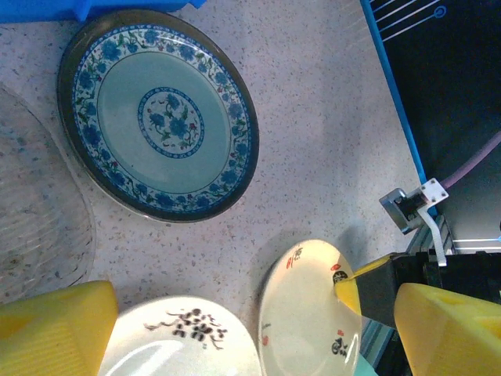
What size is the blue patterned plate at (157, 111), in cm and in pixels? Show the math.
Real size ~ 14.6 cm
Edges: (108, 15), (209, 216)
Size in pixels = sqrt((209 - 108)**2 + (216 - 15)**2) = 225 px
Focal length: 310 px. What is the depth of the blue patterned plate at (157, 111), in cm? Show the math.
Distance from the camera = focal length * real size / size in pixels = 310 * 14.6 / 225 = 20.1 cm
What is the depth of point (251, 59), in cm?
30.0
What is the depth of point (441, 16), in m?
0.50
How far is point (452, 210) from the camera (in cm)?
60.5
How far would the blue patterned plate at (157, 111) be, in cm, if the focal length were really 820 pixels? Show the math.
Distance from the camera = focal length * real size / size in pixels = 820 * 14.6 / 225 = 53.2 cm
